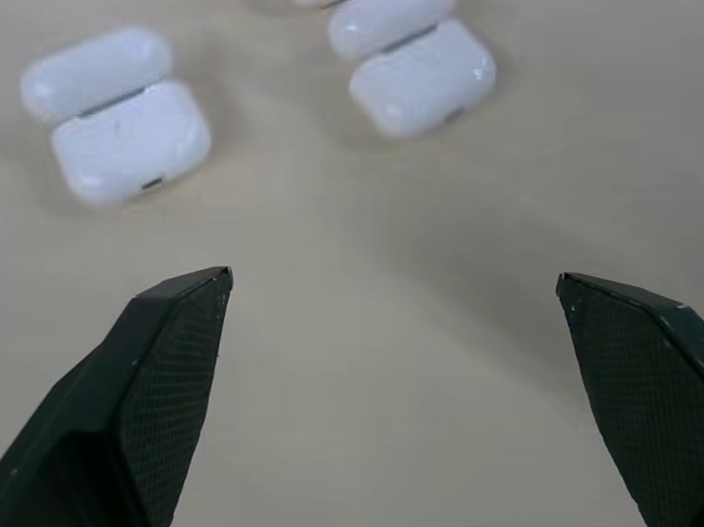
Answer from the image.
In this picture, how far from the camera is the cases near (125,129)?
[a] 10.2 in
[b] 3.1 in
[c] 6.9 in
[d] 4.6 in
[c] 6.9 in
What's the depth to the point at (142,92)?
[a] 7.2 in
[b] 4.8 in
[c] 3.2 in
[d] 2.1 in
[a] 7.2 in
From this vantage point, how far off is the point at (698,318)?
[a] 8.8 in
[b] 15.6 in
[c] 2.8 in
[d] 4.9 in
[c] 2.8 in
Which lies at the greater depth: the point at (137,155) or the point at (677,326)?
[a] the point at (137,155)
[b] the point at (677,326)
[a] the point at (137,155)
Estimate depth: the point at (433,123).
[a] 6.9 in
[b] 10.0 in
[a] 6.9 in
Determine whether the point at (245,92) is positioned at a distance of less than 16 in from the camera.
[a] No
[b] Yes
[b] Yes
